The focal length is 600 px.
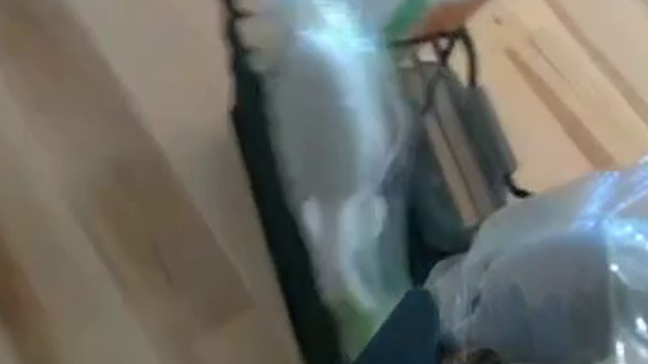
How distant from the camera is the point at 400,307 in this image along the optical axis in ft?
0.311

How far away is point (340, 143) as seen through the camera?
0.558 ft

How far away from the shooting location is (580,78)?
306 millimetres

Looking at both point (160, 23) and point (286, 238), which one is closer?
point (286, 238)

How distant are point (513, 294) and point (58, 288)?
219 millimetres

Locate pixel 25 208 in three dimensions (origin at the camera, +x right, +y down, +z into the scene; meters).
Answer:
(-0.121, 0.011, 0.264)

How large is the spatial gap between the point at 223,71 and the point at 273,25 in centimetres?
11.5

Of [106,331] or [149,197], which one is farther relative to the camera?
[149,197]

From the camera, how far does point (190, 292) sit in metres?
0.254

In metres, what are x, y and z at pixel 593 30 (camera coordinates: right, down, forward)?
(0.149, -0.084, 0.319)

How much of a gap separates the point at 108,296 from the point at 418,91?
0.495 feet

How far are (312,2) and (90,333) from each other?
15.6cm

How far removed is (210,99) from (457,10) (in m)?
0.144

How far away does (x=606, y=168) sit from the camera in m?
0.286

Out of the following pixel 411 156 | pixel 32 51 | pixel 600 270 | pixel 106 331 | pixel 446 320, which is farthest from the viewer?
pixel 32 51

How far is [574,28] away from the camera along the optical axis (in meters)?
0.319

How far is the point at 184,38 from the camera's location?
30.0cm

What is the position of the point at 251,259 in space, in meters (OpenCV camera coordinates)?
(-0.030, 0.033, 0.260)

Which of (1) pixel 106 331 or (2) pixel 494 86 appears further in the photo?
(2) pixel 494 86

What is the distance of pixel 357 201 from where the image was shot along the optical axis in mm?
165

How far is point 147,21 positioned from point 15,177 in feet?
0.305

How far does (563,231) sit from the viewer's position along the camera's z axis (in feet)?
0.243

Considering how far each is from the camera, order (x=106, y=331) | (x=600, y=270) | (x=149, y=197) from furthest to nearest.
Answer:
(x=149, y=197)
(x=106, y=331)
(x=600, y=270)
